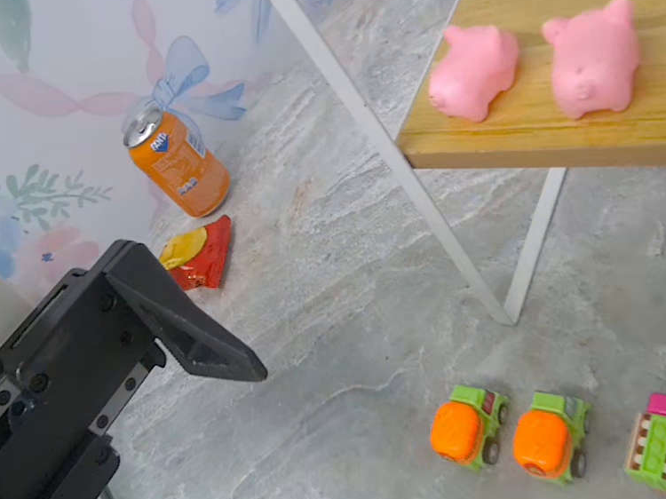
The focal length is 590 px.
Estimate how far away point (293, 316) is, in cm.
51.7
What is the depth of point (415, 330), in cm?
43.5
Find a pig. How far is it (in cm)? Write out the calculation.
Position in the image: (596, 47)
Endpoints: (585, 11), (603, 109)
Size in pixels = √((603 − 585)² + (109 − 11)²) = 100 px
Physical size ≈ 3.8 cm
Distance from the camera = focal length × physical size / size in pixels = 590 × 3.8 / 100 = 22.4 cm
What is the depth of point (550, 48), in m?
0.28
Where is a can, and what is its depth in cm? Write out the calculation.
Position in the image: (164, 147)
Endpoints: (129, 114), (221, 202)
Size in pixels = √((221 − 129)² + (202 − 114)²) = 127 px
Physical size ≈ 13.1 cm
Distance from the camera = focal length × physical size / size in pixels = 590 × 13.1 / 127 = 60.9 cm
